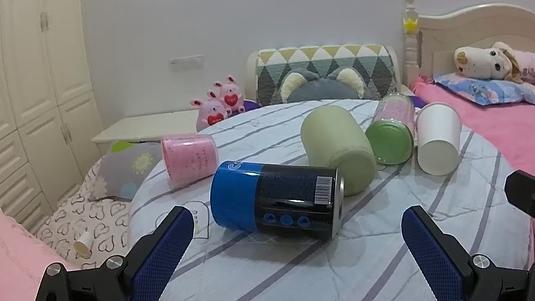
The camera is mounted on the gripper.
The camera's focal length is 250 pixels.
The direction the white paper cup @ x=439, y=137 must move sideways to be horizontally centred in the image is left.
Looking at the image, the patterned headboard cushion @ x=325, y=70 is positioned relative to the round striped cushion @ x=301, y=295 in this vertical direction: up.
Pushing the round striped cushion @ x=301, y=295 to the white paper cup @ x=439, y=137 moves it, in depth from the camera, farther
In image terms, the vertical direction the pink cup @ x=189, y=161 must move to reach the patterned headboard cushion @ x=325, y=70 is up.
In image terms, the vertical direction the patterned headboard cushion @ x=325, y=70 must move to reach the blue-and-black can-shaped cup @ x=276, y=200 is down.
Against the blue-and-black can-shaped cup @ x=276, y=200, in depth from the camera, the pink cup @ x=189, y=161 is farther.
